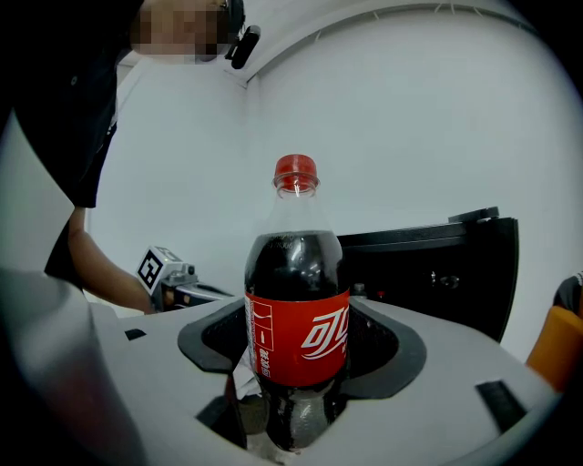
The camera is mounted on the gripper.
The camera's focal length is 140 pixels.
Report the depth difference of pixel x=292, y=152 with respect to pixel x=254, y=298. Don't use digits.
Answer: Six hundred eighty-seven millimetres.
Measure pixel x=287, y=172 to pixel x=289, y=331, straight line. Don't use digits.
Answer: One hundred nine millimetres.
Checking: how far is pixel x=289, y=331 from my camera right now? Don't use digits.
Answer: Sixty-nine millimetres.
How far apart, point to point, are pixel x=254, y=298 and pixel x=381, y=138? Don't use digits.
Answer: Seven hundred sixty-two millimetres.
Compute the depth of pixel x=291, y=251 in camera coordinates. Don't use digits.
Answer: Eighty-one millimetres.
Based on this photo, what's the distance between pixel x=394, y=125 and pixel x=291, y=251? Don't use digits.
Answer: Seven hundred eighty-four millimetres.
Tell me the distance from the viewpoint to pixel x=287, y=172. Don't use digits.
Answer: One hundred two millimetres.
